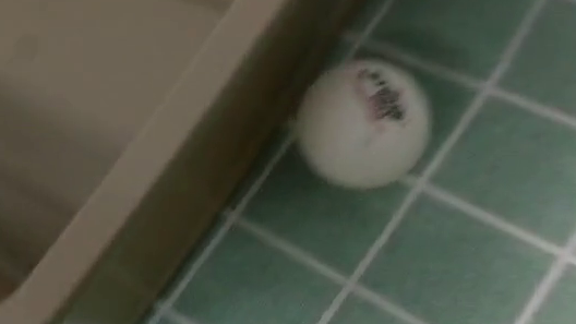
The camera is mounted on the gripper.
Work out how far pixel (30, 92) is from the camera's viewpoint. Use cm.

36.4 centimeters

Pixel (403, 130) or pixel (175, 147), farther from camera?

pixel (403, 130)

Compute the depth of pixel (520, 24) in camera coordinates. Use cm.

33.4 centimeters

